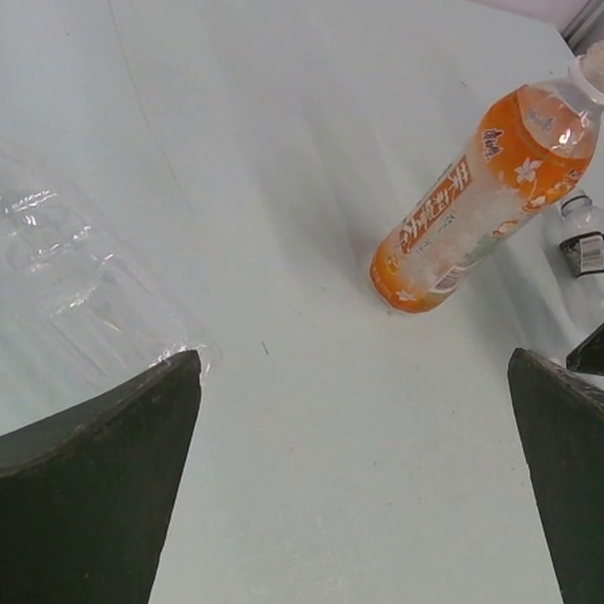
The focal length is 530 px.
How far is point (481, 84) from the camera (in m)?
0.636
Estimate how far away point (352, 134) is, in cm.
48.3
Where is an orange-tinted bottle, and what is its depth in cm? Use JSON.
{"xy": [531, 148], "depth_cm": 27.4}
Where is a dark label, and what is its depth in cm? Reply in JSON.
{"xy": [593, 251], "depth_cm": 49.0}
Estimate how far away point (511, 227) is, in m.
0.314
